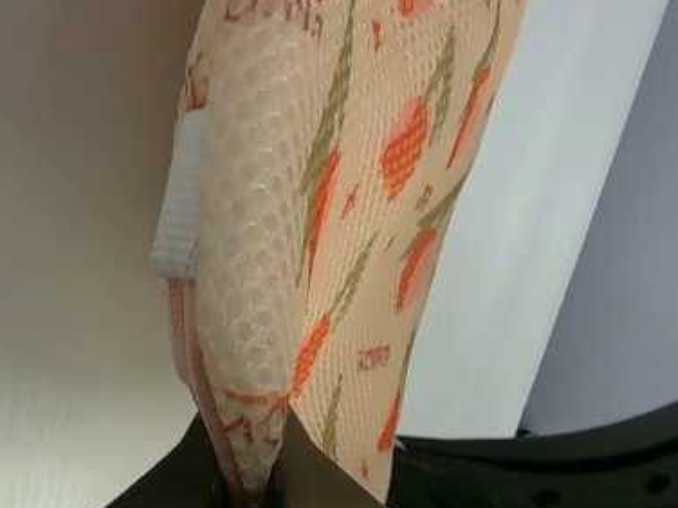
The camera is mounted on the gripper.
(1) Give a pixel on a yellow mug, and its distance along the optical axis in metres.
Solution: not in this picture
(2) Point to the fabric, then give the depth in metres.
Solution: [303, 186], 0.10 m
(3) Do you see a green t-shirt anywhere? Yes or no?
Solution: no
